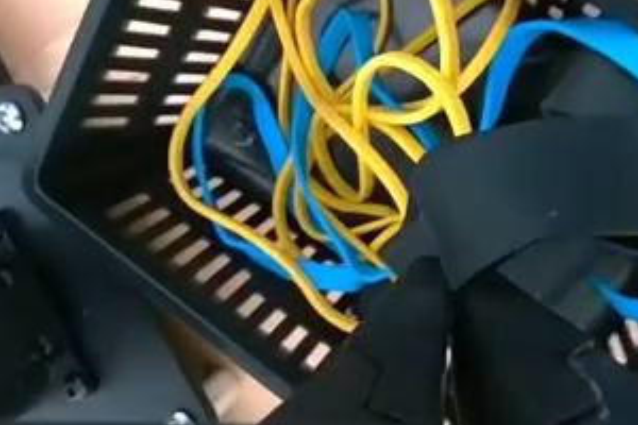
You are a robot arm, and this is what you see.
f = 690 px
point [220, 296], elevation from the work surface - 4.2 cm.
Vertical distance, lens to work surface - 18.4 cm.
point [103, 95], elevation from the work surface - 4.2 cm.
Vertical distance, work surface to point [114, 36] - 4.6 cm.
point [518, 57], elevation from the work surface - 4.1 cm.
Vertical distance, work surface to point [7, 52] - 0.0 cm.
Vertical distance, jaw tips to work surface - 8.2 cm.
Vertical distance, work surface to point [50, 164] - 5.0 cm.
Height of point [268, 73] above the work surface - 0.0 cm.
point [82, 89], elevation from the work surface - 4.8 cm.
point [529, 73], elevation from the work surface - 3.8 cm.
